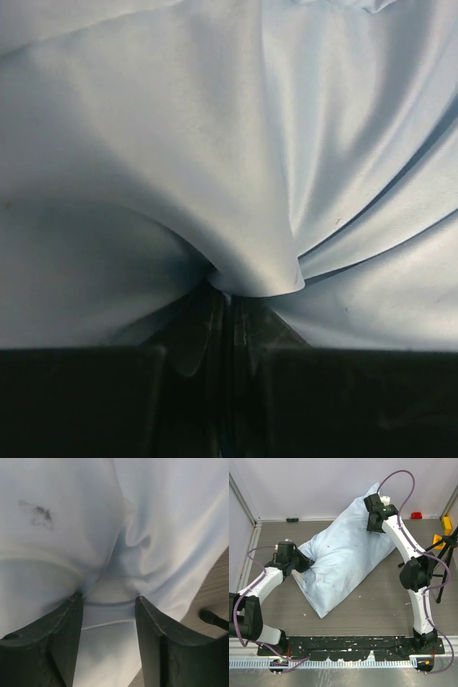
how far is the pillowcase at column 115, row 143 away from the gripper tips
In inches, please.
Approx. 2.6 inches

